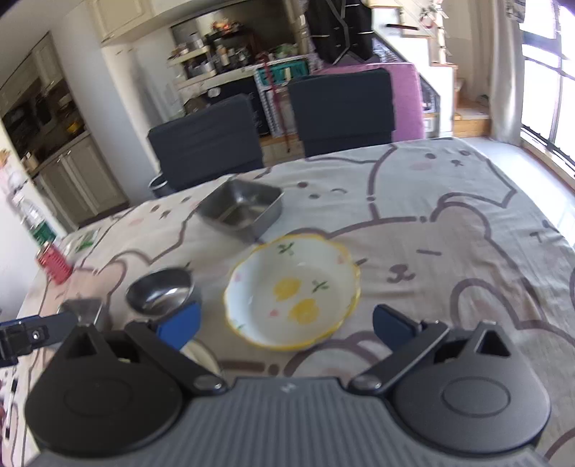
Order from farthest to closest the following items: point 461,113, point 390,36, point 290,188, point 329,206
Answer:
1. point 461,113
2. point 390,36
3. point 290,188
4. point 329,206

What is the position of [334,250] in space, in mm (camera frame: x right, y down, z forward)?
(56, 7, 313)

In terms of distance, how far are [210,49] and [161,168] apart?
4.518ft

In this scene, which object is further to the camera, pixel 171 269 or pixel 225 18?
pixel 225 18

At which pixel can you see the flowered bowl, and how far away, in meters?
(293, 287), 0.327 meters

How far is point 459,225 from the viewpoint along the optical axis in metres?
0.339

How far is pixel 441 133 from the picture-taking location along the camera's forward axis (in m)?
1.974

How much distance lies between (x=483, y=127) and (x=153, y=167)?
3.088 meters

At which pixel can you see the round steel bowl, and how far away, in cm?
(160,293), 36.2 cm

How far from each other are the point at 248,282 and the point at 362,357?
0.536 ft

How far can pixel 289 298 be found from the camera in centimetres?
31.8

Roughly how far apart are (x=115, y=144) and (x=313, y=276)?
7.471 feet

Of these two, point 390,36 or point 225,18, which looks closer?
point 390,36

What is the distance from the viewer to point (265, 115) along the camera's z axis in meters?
1.900

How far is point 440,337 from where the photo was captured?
7.0 centimetres

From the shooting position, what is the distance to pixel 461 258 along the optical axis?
11.80 inches

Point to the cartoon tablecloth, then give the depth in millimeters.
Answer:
(449,234), 334 millimeters

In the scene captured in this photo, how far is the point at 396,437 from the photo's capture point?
0.038 metres

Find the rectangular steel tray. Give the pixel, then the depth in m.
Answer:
[240, 210], 0.483 m

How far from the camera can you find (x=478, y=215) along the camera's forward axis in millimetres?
342

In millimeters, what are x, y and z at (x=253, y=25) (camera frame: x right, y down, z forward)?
(-285, -1829, 1670)
